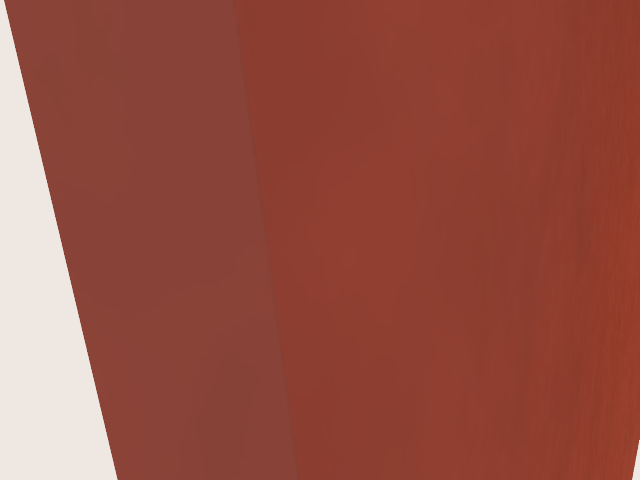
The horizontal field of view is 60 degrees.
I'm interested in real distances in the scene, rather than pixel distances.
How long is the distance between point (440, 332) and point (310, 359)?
205mm

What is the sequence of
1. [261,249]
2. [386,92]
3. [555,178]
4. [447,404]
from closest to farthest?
[261,249]
[386,92]
[447,404]
[555,178]

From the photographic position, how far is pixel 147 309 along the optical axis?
368 millimetres

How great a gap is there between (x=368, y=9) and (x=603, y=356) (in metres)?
1.411

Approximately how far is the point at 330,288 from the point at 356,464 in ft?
0.443

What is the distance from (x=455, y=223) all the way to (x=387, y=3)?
8.43 inches

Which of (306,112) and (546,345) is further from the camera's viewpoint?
(546,345)

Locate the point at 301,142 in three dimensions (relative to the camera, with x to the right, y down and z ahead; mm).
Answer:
(-10, -55, 309)

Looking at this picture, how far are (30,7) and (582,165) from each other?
964 millimetres

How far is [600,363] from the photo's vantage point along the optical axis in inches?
56.55

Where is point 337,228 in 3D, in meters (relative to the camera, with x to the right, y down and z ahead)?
(0.011, -0.007, 0.346)

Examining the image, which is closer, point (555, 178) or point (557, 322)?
point (555, 178)

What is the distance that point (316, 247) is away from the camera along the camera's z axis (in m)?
0.328

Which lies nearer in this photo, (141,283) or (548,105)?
(141,283)

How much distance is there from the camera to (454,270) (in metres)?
0.520

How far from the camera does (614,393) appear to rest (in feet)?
5.806

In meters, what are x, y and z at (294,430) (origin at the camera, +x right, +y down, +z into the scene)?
(-0.015, 0.111, 0.322)

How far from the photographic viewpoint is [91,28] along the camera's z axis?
32.2 cm

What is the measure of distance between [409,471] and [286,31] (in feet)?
1.184

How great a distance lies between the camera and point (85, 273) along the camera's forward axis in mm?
399

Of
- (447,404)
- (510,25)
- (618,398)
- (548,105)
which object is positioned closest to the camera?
(447,404)

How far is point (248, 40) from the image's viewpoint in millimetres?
269

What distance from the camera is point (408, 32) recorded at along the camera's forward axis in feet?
1.343
